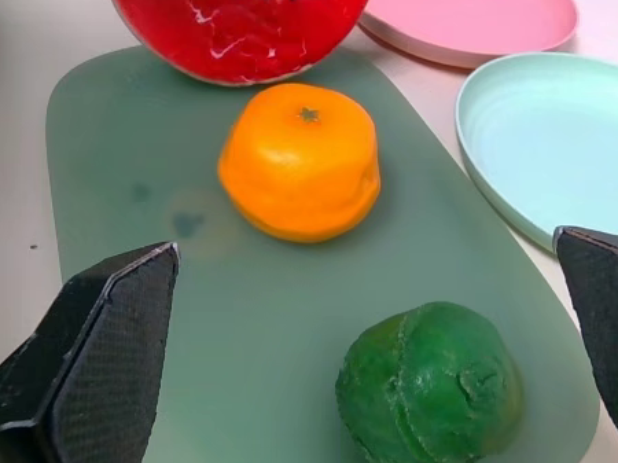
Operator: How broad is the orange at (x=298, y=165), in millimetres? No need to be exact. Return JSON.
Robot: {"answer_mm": 70}
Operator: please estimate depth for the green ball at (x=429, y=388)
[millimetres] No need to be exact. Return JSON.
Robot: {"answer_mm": 157}
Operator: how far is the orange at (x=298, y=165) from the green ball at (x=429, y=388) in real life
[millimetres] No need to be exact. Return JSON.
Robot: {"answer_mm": 103}
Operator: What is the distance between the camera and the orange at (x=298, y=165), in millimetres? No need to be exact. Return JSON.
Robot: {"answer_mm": 219}
